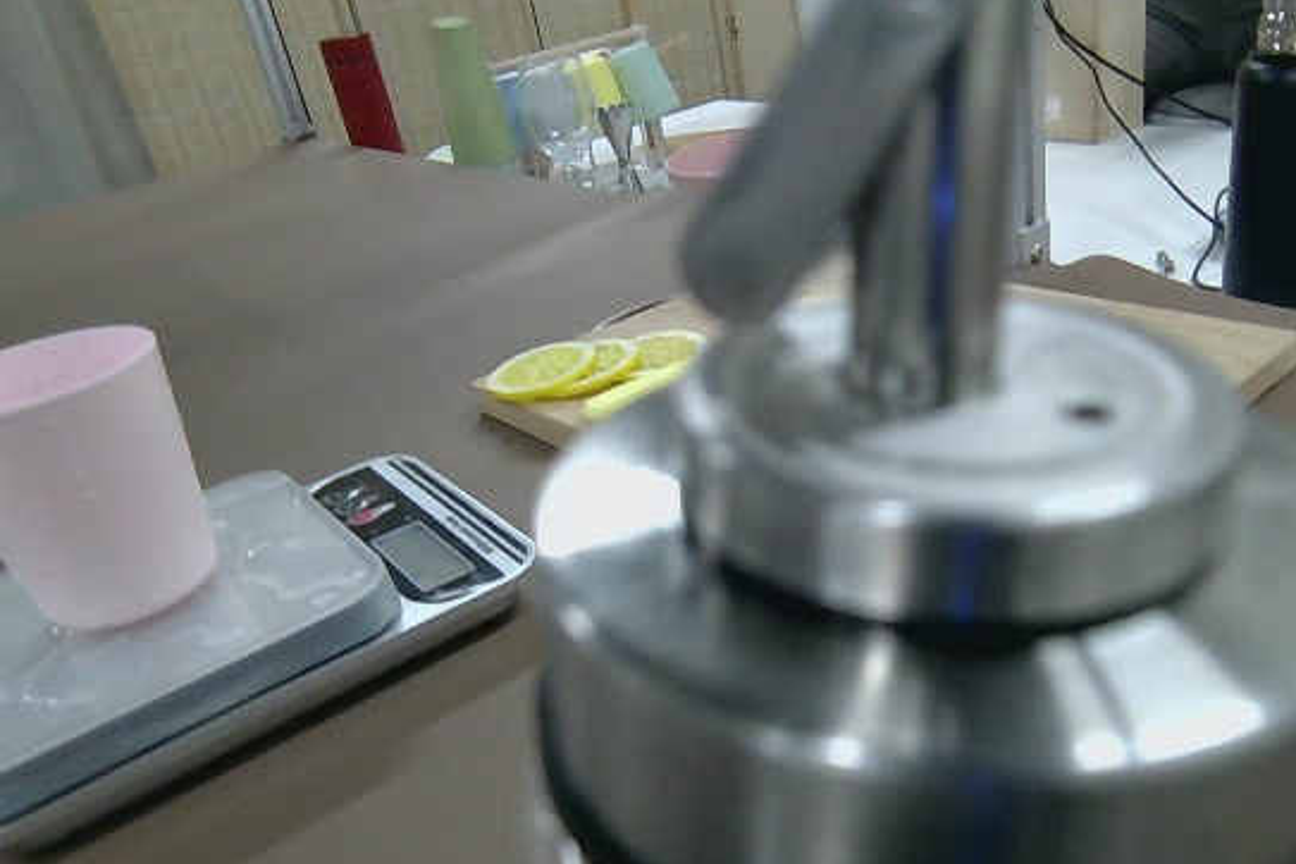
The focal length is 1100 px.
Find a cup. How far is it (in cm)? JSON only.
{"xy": [108, 540], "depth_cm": 35.0}
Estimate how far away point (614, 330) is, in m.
0.61
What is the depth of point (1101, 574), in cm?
20.6
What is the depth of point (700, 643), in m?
0.20
